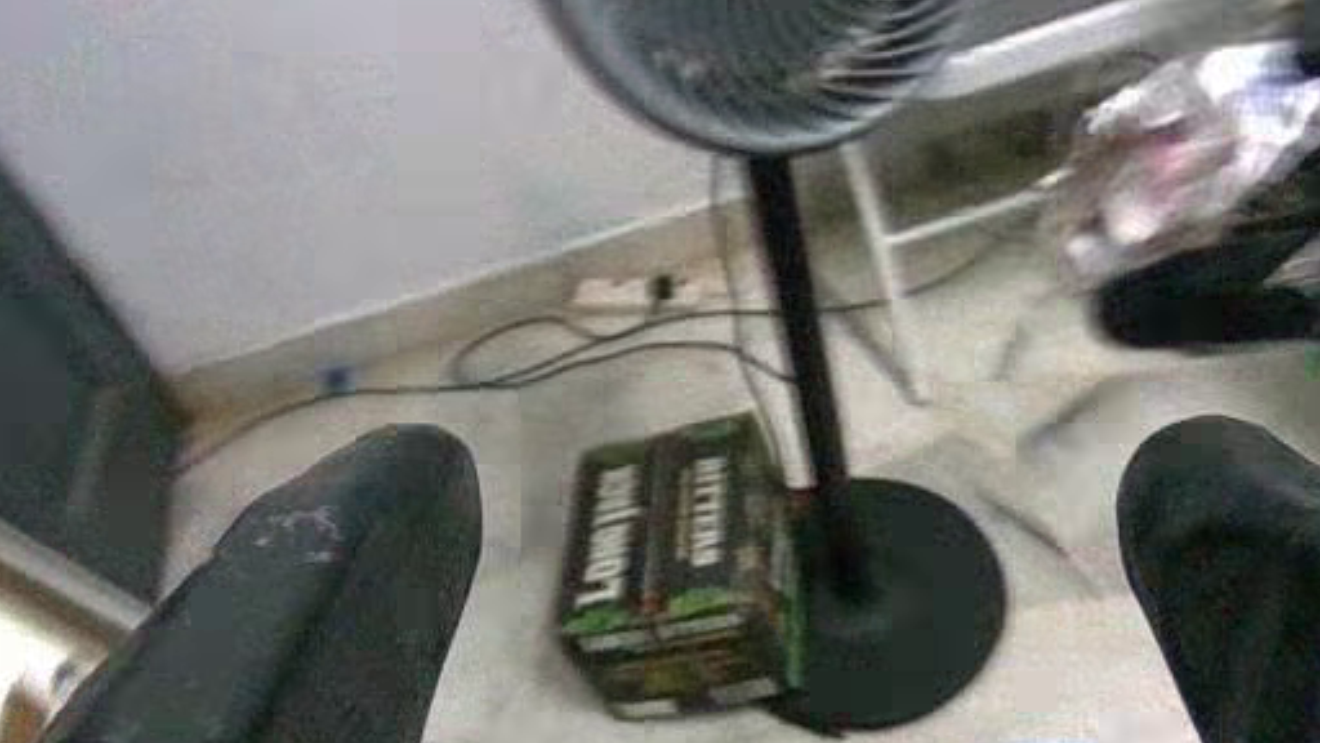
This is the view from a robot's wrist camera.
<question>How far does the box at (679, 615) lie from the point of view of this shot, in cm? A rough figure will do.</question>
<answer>86</answer>
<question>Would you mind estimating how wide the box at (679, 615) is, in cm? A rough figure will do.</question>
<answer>21</answer>
